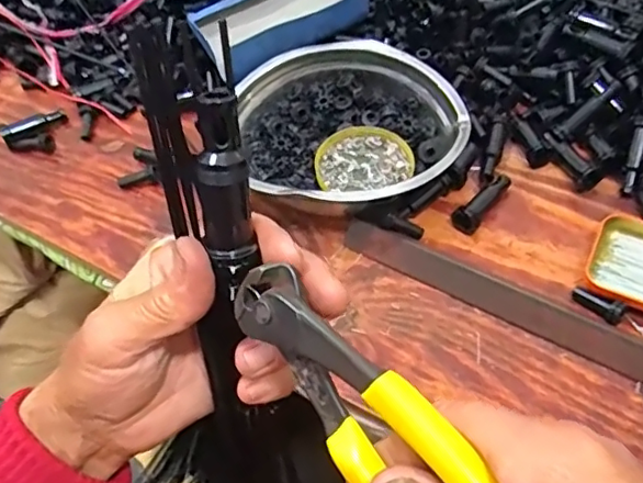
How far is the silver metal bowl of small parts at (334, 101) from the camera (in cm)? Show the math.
Edges: (238, 123), (471, 123)
Real size: about 20.8 cm
Apparent size = 471 - 238 = 233 px
Focal length: about 610 px
Distance = focal length * real size / apparent size = 610 * 20.8 / 233 = 54.5 cm
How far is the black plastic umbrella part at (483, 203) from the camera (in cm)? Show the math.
Edges: (456, 229), (508, 177)
Real size: about 6.3 cm
Apparent size = sqrt((508 - 456)^2 + (229 - 177)^2) = 74 px
Distance = focal length * real size / apparent size = 610 * 6.3 / 74 = 51.9 cm
